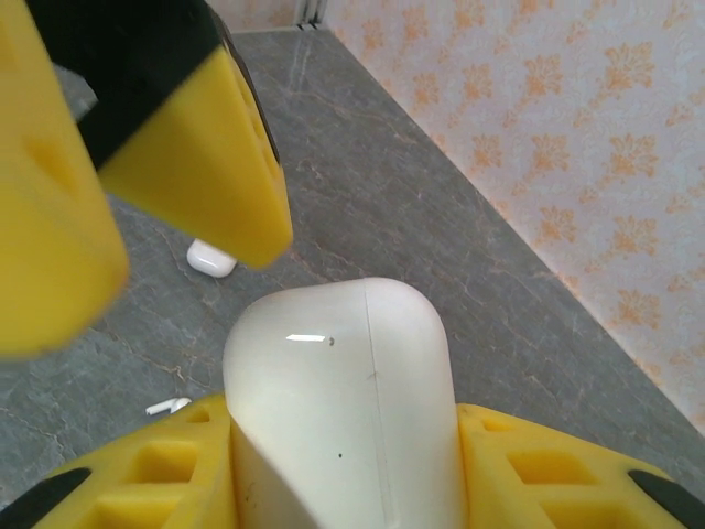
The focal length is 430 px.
So how far away from us is the spot at pixel (x=570, y=445) in this picture?
1: 45 mm
2: 29 mm
3: 70 mm
4: 108 mm
Answer: 3: 70 mm
Check whether the distance from the camera to the spot at pixel (x=652, y=306) is below 660 mm.
1: No
2: Yes
Answer: 2: Yes
What distance separates the spot at pixel (x=456, y=281) from the camera?
1: 712 mm
2: 508 mm
Answer: 2: 508 mm
I want the one farther from the camera, the spot at pixel (x=399, y=269) or the spot at pixel (x=344, y=328).
1: the spot at pixel (x=344, y=328)
2: the spot at pixel (x=399, y=269)
Answer: 2: the spot at pixel (x=399, y=269)
What distance separates the spot at pixel (x=562, y=28) from the spot at pixel (x=456, y=281)?
1: 2133 mm
2: 317 mm
3: 1130 mm
4: 599 mm
Answer: 2: 317 mm
Tell me the distance between the camera and the spot at pixel (x=562, y=28).
1: 493 mm
2: 299 mm
Answer: 1: 493 mm
Tell me how far into the scene the spot at pixel (x=582, y=111) sits, measured from the camera.
1: 338 mm
2: 506 mm
Answer: 2: 506 mm
